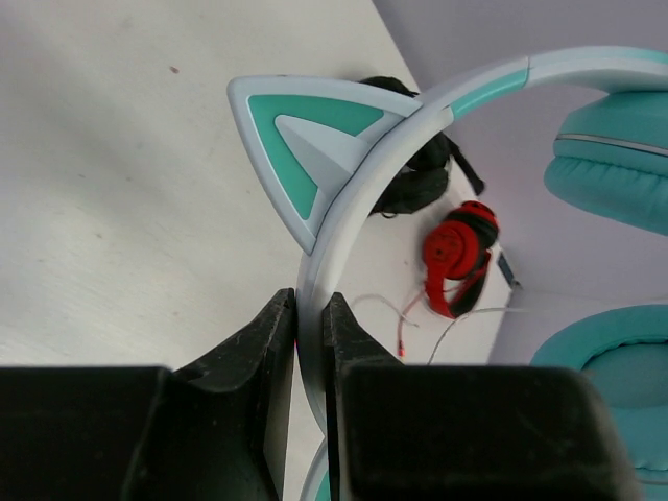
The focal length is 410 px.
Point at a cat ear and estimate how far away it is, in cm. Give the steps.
Location: (309, 129)
Endpoints: (233, 80), (355, 171)
Apparent span = sqrt((355 - 233)**2 + (171 - 80)**2) = 152 px
Actual span ~ 4.2 cm
Depth = focal length * actual span / apparent span = 410 * 4.2 / 152 = 11.3 cm
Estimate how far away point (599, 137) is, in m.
0.127
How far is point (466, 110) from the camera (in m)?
0.115
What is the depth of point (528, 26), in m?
0.468
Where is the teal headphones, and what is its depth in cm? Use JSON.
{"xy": [328, 141], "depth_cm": 11.6}
